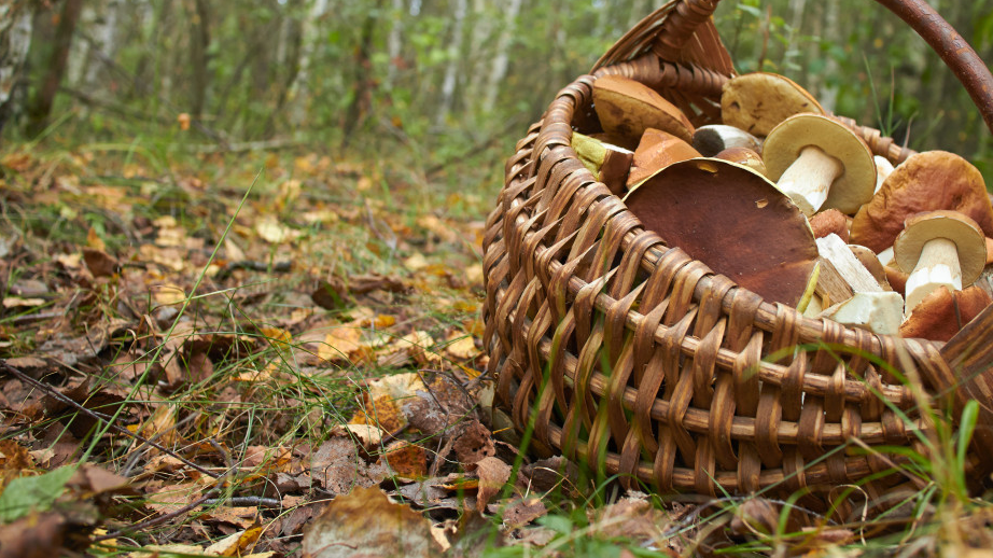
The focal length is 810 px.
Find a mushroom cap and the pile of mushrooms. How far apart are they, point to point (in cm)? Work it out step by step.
Mushroom cap: pixel (730, 224), depth ≈ 51.9 cm
Pile of mushrooms: pixel (803, 206), depth ≈ 63.8 cm
Difference across the image ≈ 8.8 cm
Depth difference = 63.8 - 51.9 = 11.9 cm
Straight-line distance = √(difference across the image² + depth difference²) = √(8.8² + 11.9²) = 14.8 cm
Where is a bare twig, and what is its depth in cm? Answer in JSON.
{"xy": [96, 416], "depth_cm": 50.2}
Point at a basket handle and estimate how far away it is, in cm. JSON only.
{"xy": [917, 22], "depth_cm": 55.9}
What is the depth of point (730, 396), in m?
0.428
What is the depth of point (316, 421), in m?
0.558
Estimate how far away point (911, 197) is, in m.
0.627
